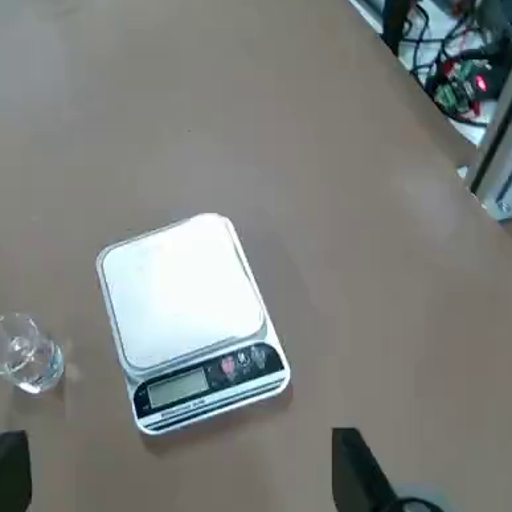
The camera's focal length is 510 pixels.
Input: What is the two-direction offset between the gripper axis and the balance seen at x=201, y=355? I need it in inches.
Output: Left by 0.1 inches, down by 3.0 inches.
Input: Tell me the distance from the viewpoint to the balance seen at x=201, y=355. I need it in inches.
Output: Approx. 18.7 inches.
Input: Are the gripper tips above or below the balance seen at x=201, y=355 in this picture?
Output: Below.
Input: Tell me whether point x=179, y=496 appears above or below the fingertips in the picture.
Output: Below.
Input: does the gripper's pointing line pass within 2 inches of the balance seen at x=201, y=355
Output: No.
